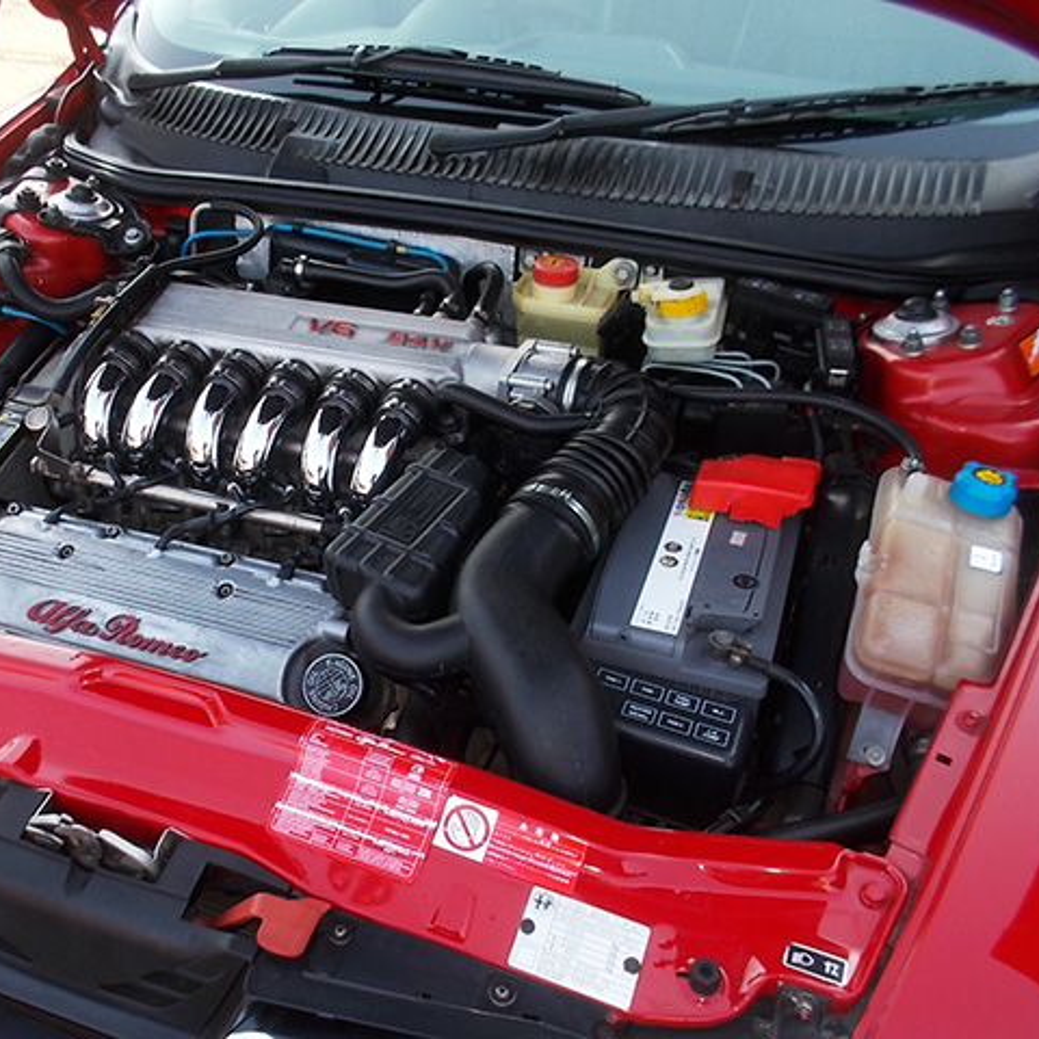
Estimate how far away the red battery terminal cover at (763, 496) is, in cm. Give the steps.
Opposite edges: (695, 475), (814, 499)
True span ~ 12.2 cm
Apparent span = sqrt((814 - 695)**2 + (499 - 475)**2) = 121 px
Focal length ~ 1160 px
Distance from the camera = focal length * true span / apparent span = 1160 * 12.2 / 121 = 117.0 cm
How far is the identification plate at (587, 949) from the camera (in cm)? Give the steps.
Opposite edges: (518, 926), (640, 972)
True span ~ 9.0 cm
Apparent span = sqrt((640 - 518)**2 + (972 - 926)**2) = 130 px
Distance from the camera = focal length * true span / apparent span = 1160 * 9.0 / 130 = 80.3 cm
